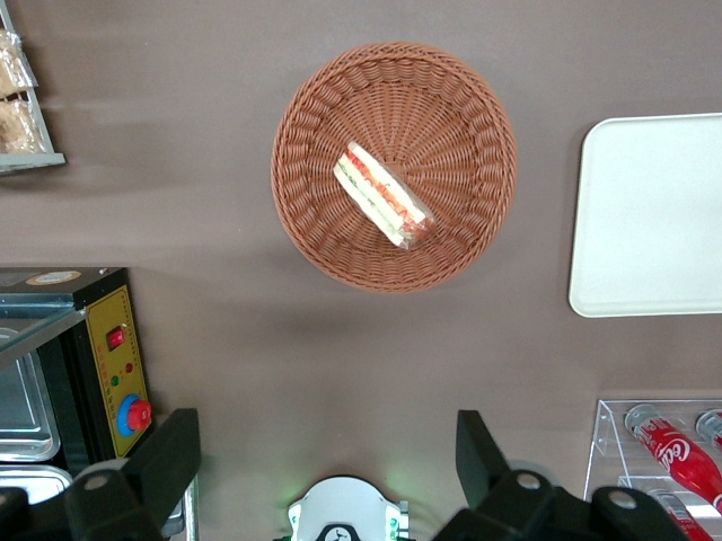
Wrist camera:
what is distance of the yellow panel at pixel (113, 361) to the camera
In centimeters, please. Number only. 57.9
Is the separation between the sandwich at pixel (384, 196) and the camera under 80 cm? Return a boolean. True
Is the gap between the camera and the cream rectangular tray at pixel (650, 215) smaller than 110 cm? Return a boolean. True
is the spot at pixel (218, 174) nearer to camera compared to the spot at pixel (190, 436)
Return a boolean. False
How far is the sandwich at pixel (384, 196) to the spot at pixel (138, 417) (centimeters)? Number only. 46.4
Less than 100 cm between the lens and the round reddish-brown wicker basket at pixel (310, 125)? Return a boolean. True
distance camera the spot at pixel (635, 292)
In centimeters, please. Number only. 60.9
